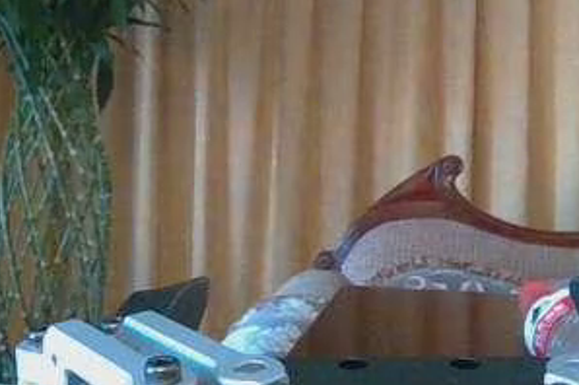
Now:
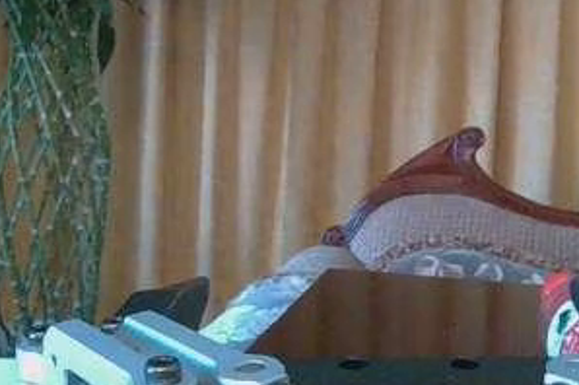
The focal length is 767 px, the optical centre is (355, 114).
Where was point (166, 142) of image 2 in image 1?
[159, 176]
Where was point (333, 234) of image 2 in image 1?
[324, 259]
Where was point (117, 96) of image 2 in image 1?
[115, 133]
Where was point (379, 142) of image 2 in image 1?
[364, 172]
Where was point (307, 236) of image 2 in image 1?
[298, 262]
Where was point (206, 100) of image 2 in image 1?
[198, 134]
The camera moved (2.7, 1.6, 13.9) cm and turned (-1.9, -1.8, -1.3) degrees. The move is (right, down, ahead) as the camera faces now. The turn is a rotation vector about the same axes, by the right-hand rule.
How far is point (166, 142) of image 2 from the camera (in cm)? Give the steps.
Match in image 1: (159, 176)
Lens distortion: small
Without the rotation = (159, 176) rotated by (1.9, 1.8, 1.3) degrees = (184, 146)
Disparity in x = 184 − 166 = 18 px
Pixels from centre = 184 − 355 = -171 px
Depth = (focal length × move right − pixels from centre × move ahead) ÷ disparity = (767 × 2.7 − (-171) × 13.9) ÷ 18 = (2070.9 − (-2376.9)) ÷ 18 = 4447.8 ÷ 18 = 247.1 cm
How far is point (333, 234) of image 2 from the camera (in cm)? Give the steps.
Match in image 1: (324, 259)
Lens distortion: small
Without the rotation = (324, 259) rotated by (1.9, 1.8, 1.3) degrees = (345, 232)
Disparity in x = 345 − 333 = 12 px
Pixels from centre = 345 − 355 = -10 px
Depth = (focal length × move right − pixels from centre × move ahead) ÷ disparity = (767 × 2.7 − (-10) × 13.9) ÷ 12 = (2070.9 − (-139)) ÷ 12 = 2209.9 ÷ 12 = 184.2 cm
